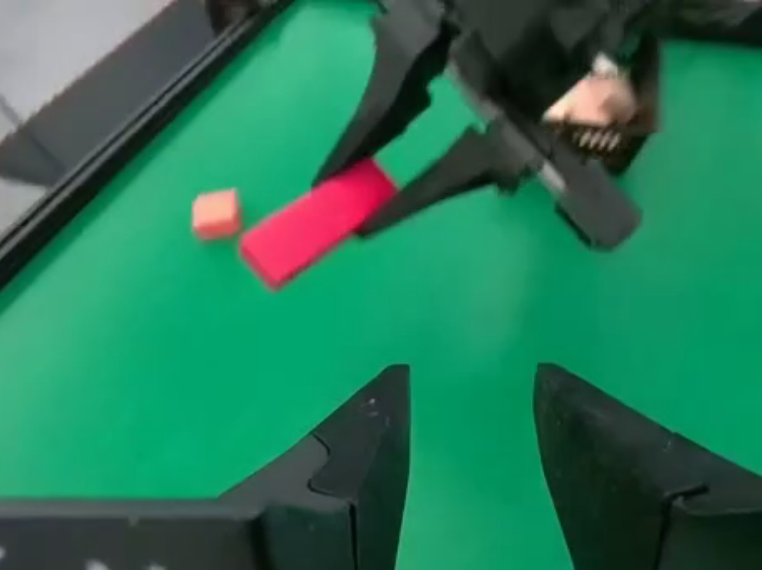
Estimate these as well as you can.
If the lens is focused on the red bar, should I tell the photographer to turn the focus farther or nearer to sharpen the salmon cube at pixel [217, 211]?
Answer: Farther.
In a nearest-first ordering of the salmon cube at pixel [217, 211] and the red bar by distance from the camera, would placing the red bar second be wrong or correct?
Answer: Wrong.
